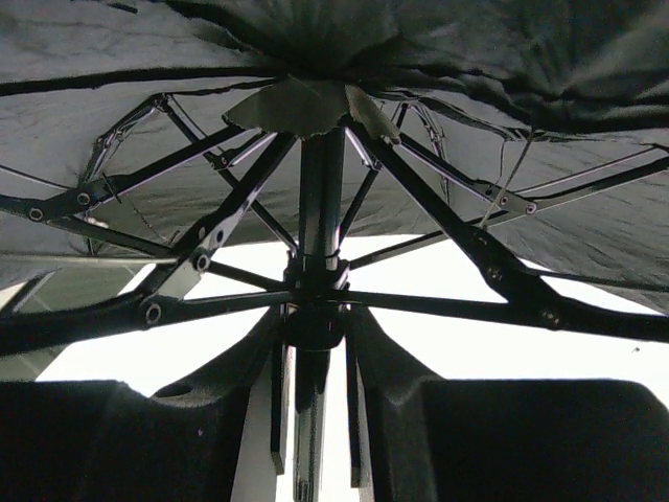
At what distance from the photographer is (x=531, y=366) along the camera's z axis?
946mm

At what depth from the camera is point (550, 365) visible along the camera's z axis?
0.947m

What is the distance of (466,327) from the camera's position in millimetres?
954

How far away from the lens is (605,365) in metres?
0.939

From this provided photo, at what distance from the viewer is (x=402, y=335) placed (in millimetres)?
959

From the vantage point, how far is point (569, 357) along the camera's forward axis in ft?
3.114

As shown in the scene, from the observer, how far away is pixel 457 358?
3.102 feet

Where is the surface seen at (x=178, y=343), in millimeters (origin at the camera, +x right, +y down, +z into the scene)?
(-360, 204, 925)

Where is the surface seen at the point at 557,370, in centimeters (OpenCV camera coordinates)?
(51.2, 27.3, 94.5)

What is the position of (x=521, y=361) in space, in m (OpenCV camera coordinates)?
(0.427, 0.251, 0.947)

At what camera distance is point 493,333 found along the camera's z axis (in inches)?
37.53

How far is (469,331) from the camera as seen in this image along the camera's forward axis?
0.953 m
